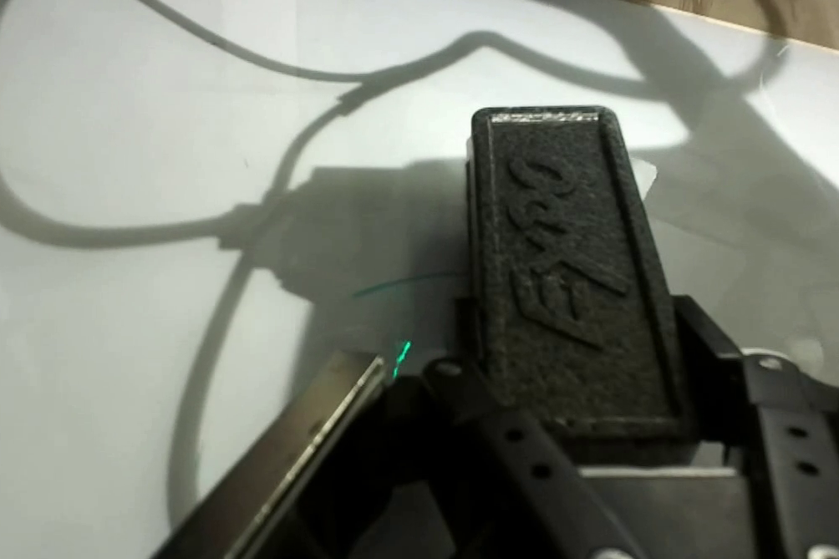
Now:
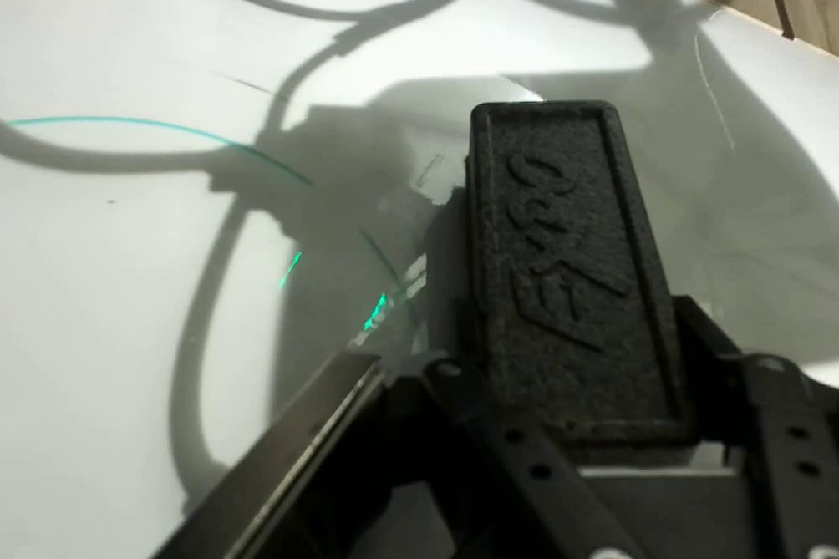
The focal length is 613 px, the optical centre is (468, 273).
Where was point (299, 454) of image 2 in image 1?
on the gripper
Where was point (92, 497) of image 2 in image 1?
out of view
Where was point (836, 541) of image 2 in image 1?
on the gripper
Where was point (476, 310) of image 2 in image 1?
on the gripper
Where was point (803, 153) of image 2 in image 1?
out of view
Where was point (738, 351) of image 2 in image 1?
on the gripper
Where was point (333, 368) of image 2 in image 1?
on the gripper
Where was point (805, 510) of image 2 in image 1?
on the gripper
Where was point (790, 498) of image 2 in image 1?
on the gripper
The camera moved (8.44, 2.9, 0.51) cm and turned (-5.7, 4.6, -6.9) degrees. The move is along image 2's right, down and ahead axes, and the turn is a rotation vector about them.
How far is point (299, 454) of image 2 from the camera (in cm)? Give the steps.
Match in image 1: it moves with the camera, so can't triangulate
Depth by eye ≈ 9.6 cm
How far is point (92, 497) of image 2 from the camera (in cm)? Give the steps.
Match in image 1: out of view, so can't triangulate
Depth by eye ≈ 12.8 cm
